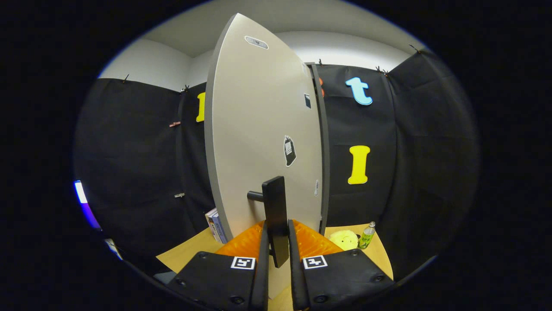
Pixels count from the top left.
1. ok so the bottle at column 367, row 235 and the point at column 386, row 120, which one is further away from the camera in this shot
point at column 386, row 120
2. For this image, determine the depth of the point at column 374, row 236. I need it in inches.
22.7
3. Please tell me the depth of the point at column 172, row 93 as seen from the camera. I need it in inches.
33.2
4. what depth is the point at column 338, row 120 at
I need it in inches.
32.2
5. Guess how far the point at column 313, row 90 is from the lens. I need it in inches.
14.2
